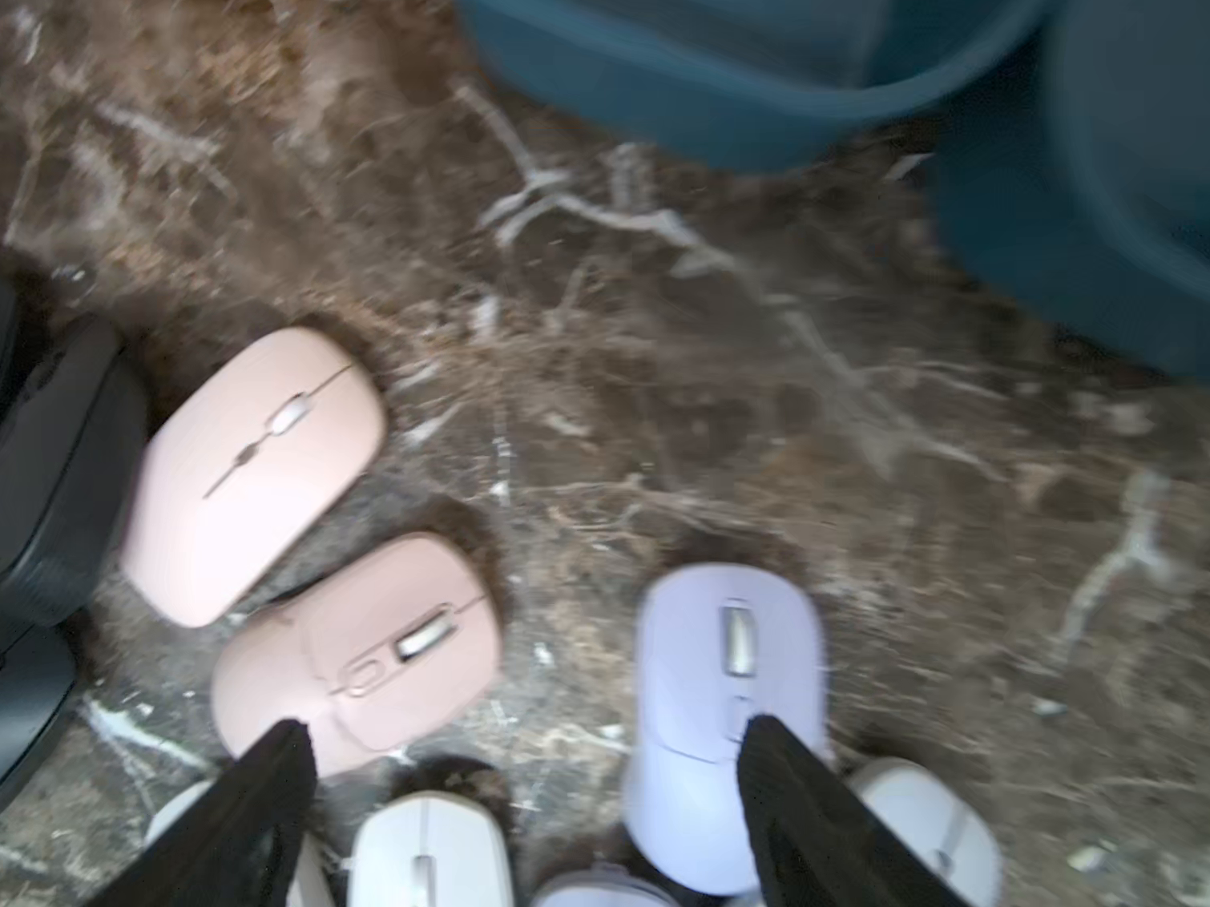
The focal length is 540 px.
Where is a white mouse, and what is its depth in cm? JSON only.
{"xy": [429, 848], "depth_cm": 18.8}
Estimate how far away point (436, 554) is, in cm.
18.0
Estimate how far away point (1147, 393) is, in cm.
18.2
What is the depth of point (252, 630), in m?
0.182
